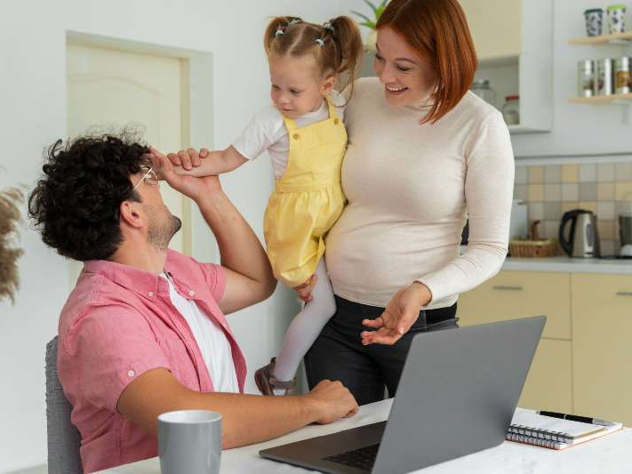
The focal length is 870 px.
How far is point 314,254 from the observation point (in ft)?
6.48

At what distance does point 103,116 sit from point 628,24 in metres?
2.36

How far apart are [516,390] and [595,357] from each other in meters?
2.43

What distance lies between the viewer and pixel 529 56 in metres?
4.17

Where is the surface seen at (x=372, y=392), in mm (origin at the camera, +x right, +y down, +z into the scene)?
(122, 338, 1896)

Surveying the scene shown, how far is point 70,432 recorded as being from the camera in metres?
1.45

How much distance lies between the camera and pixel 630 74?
150 inches

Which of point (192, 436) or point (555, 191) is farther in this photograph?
point (555, 191)

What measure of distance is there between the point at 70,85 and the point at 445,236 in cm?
215

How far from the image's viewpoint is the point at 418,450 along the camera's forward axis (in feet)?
3.74

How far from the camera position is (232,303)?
6.20ft

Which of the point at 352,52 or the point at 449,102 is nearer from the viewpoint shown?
the point at 449,102

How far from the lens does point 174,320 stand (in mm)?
1530

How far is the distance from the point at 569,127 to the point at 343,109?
7.97 ft

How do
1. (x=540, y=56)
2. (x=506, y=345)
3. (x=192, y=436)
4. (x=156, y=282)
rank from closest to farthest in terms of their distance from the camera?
1. (x=192, y=436)
2. (x=506, y=345)
3. (x=156, y=282)
4. (x=540, y=56)

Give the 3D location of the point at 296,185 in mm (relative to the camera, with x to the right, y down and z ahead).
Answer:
(-43, -114, 1935)

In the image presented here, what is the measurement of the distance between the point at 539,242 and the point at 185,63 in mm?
1810

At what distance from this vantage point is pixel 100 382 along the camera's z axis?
1330mm

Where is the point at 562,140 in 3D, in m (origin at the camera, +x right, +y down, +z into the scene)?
(1.16, -0.46, 4.14)

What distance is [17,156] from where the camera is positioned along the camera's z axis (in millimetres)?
3180

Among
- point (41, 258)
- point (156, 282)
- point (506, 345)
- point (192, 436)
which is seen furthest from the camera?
point (41, 258)

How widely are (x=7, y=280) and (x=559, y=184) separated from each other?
2.60 m
